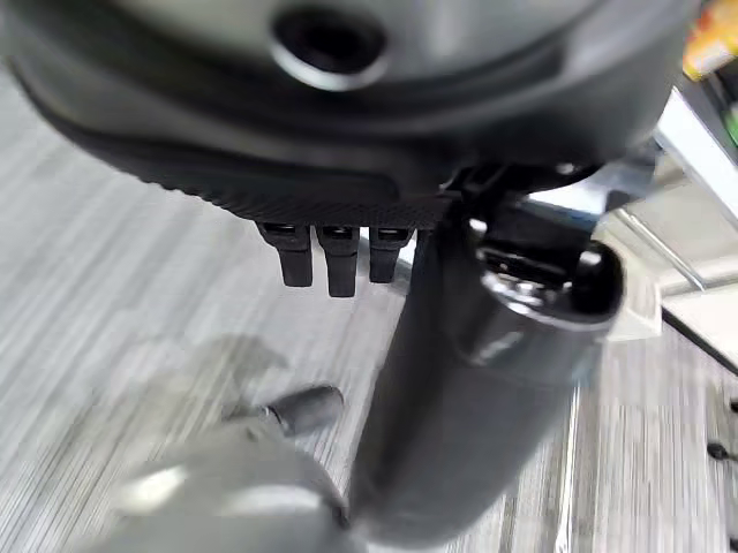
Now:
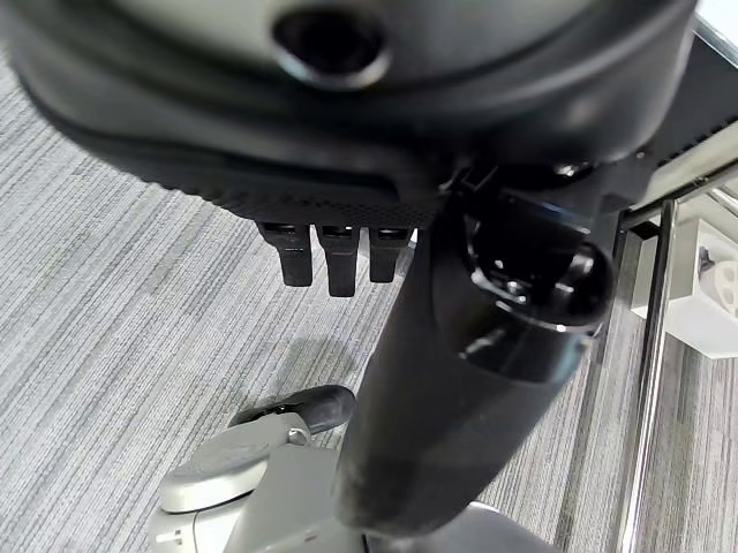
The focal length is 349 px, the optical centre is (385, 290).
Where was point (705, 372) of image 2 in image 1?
[606, 354]
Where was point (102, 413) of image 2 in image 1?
[88, 433]
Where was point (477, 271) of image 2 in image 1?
moved
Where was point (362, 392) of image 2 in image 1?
on the gripper
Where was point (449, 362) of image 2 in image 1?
on the gripper
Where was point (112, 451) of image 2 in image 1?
[103, 470]
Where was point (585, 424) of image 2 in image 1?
hidden
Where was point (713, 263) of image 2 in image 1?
hidden
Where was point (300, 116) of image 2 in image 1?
on the gripper
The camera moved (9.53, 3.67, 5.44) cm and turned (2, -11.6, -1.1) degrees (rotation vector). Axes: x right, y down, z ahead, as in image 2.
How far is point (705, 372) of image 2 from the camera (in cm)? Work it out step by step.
Match in image 1: (606, 354)
Lens distortion: small
Without the rotation = (606, 354) rotated by (-2, 11.6, 1.1) degrees = (722, 385)
Disparity in x = 722 - 705 = 17 px
Pixels from centre = 722 - 385 = 337 px
Depth = (focal length · move right - pixels from centre · move ahead) / disparity = (349 · 9.53 - 337 · 5.44) / 17 = (3325.97 - 1833.28) / 17 = 1492.69 / 17 = 87.8 cm
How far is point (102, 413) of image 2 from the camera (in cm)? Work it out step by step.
Match in image 1: (88, 433)
Lens distortion: small
Without the rotation = (88, 433) rotated by (-2, 11.6, 1.1) degrees = (188, 423)
Disparity in x = 188 - 102 = 86 px
Pixels from centre = 188 - 385 = -197 px
Depth = (focal length · move right - pixels from centre · move ahead) / disparity = (349 · 9.53 - (-197) · 5.44) / 86 = (3325.97 - (-1071.68)) / 86 = 4397.65 / 86 = 51.1 cm
